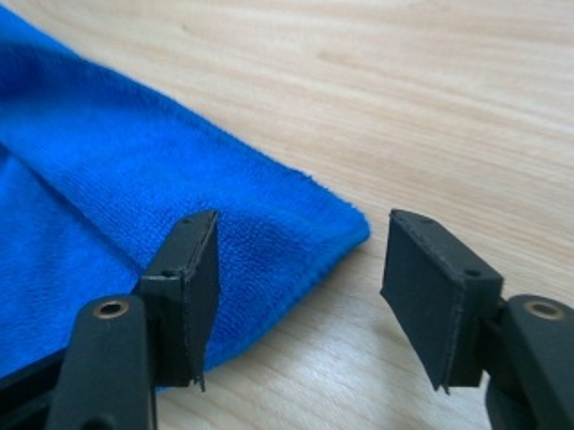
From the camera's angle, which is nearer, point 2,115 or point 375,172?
point 375,172

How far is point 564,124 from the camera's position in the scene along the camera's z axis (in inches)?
6.13

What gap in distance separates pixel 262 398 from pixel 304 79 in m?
0.142

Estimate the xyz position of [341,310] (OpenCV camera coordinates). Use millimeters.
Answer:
(17, 30, 124)

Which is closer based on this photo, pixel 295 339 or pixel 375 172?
pixel 295 339

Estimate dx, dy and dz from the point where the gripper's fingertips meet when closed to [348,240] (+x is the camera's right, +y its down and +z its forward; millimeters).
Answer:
(15, 1, 5)

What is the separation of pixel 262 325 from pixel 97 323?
0.169 ft

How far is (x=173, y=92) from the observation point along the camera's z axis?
7.68 inches

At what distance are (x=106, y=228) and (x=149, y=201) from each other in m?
0.018

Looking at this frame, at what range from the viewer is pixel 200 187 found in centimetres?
14.4

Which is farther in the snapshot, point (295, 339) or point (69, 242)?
point (69, 242)

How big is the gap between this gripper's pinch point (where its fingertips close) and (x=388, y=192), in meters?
0.050

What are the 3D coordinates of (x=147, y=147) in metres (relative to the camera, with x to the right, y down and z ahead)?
(-0.060, -0.029, 0.166)

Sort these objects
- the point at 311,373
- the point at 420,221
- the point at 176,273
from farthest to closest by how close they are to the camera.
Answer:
the point at 311,373
the point at 420,221
the point at 176,273

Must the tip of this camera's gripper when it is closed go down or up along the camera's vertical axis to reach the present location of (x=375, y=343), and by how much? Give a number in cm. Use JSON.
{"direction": "down", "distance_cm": 3.2}

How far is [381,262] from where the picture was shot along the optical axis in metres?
0.128

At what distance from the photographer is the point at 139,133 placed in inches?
6.74

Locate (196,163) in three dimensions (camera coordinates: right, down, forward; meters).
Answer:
(-0.038, -0.021, 0.160)

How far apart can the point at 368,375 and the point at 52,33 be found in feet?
0.900

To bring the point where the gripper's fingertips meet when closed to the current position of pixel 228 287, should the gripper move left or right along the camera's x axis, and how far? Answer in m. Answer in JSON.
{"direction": "left", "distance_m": 0.020}

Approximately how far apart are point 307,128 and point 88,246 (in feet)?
0.330

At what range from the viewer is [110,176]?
0.501ft

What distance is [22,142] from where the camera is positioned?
169 millimetres

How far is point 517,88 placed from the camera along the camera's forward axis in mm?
170

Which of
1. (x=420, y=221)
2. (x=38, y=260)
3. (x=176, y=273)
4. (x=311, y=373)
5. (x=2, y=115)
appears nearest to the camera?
(x=176, y=273)

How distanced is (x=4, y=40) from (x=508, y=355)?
0.226 meters

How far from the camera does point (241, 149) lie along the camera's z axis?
6.35 inches
